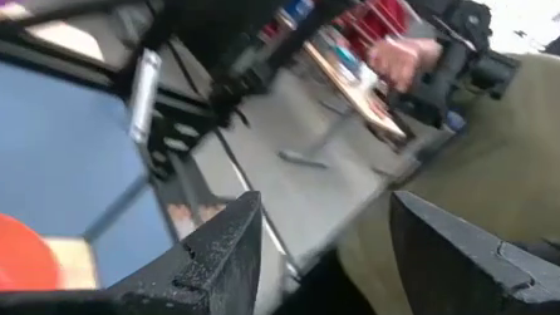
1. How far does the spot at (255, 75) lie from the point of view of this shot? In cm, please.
84.7 centimeters, roughly.
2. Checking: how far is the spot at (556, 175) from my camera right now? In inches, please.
About 19.6 inches.
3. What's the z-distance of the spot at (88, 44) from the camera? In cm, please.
Maybe 78.3 centimeters.
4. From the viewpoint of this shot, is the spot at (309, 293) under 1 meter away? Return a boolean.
true
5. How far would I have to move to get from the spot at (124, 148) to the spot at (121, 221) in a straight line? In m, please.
Around 0.157 meters, point to point.
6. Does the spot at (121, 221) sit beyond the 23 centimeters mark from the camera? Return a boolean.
true
